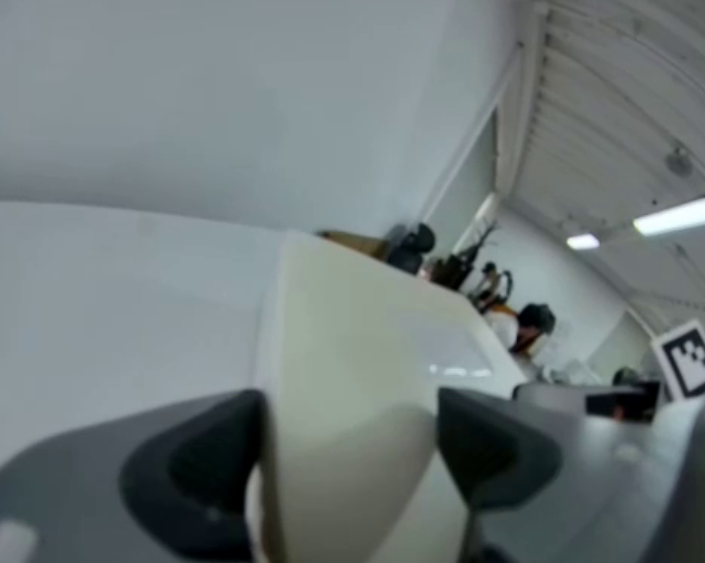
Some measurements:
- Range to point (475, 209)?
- 364.5 cm
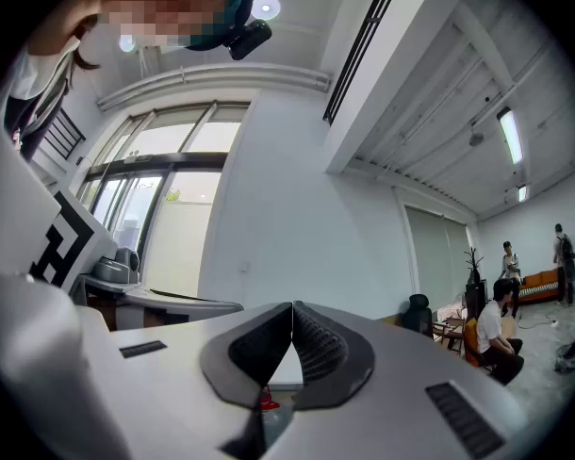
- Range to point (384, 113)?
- 98.7 cm
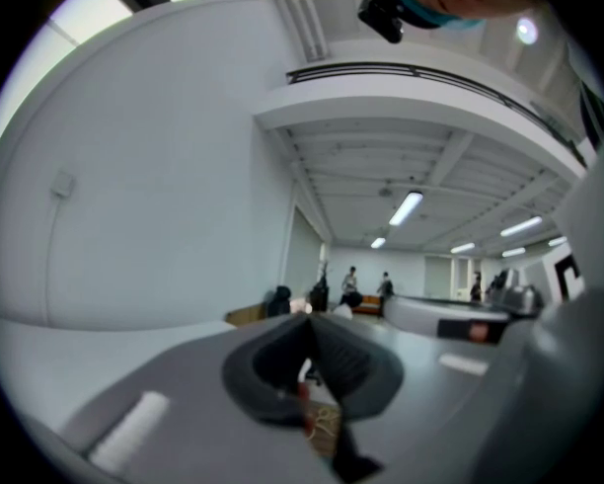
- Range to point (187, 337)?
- 49.1 cm
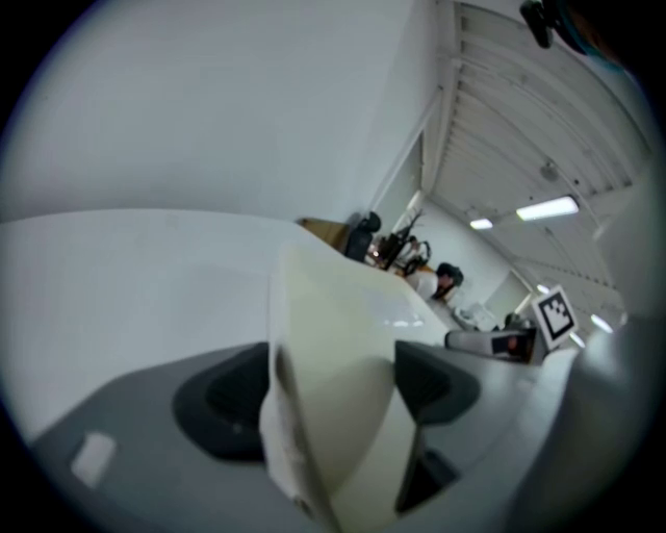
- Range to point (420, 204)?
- 431.5 cm
